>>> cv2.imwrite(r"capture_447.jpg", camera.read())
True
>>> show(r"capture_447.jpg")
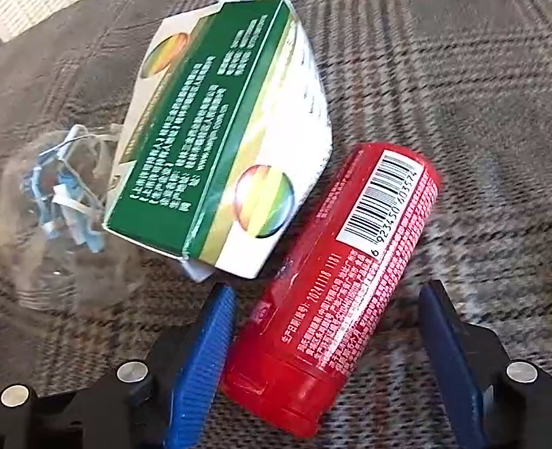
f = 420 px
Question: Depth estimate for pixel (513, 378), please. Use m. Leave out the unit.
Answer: 0.068

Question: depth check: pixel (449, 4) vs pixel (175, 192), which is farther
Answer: pixel (449, 4)

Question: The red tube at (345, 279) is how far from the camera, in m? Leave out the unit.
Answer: 0.111

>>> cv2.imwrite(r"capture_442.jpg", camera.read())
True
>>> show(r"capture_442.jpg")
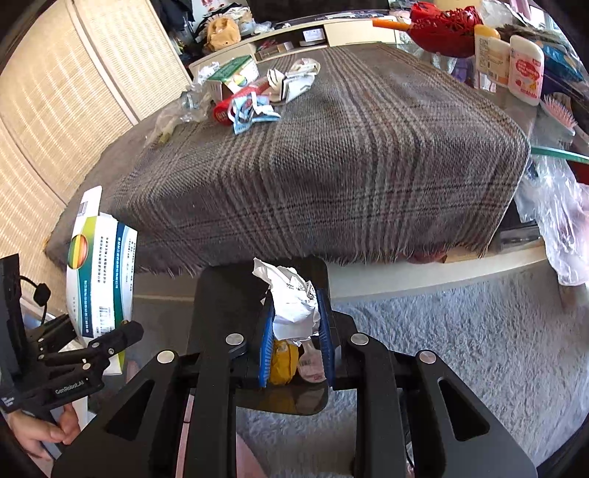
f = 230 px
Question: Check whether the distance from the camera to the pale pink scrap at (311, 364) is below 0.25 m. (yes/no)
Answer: no

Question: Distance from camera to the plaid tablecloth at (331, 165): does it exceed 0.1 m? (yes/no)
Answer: yes

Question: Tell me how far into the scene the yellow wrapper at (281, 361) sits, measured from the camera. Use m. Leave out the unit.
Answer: 0.370

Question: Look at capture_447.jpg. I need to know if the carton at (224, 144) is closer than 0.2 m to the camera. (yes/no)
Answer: yes

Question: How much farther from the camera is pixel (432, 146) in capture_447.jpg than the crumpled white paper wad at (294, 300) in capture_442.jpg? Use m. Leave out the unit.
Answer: 0.040

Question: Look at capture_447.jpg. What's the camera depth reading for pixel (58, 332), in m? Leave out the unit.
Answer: 0.168

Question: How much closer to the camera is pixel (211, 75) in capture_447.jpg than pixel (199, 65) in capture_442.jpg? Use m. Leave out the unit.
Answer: 1.028

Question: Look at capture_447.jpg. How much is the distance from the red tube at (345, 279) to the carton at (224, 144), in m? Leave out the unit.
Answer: 0.048

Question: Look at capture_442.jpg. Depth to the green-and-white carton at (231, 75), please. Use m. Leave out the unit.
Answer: 0.220

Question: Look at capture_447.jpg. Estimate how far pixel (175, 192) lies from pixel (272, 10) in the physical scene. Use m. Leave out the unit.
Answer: 0.072

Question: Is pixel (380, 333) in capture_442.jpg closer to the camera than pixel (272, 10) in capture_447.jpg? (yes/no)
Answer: no

